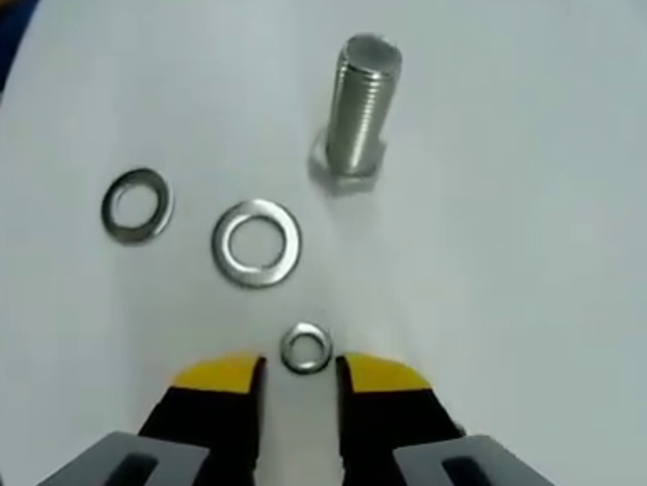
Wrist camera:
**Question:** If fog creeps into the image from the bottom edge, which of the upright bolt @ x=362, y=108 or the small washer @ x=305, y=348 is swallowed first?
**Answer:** the small washer

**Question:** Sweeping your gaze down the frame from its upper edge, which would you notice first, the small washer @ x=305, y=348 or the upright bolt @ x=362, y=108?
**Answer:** the upright bolt

